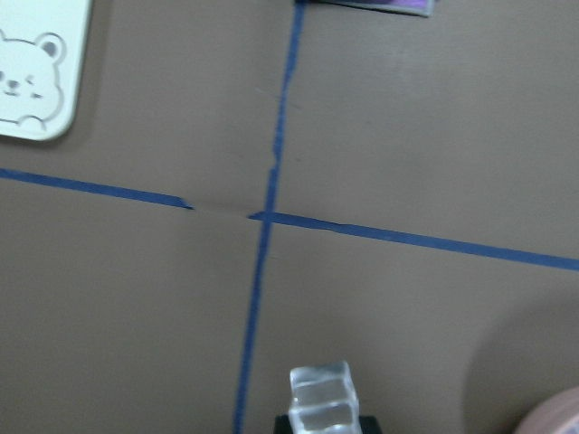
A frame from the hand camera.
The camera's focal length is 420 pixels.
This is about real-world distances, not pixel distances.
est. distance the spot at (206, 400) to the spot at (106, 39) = 14.6 in
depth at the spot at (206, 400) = 15.8 in
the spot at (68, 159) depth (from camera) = 16.5 in
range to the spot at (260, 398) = 15.6 in
